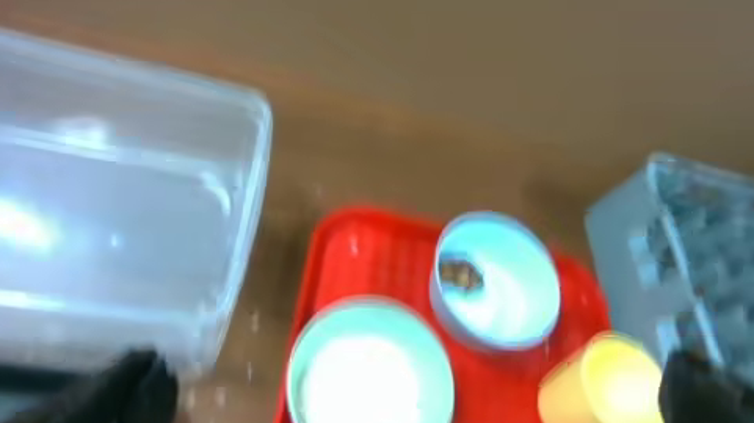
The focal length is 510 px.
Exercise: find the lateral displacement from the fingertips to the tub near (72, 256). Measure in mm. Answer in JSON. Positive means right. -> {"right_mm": -255}
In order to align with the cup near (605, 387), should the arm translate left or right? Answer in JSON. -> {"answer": "right"}
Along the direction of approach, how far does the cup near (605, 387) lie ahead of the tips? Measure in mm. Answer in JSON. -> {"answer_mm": 205}
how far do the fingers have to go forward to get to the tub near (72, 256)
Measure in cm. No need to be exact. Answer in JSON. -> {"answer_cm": 24}
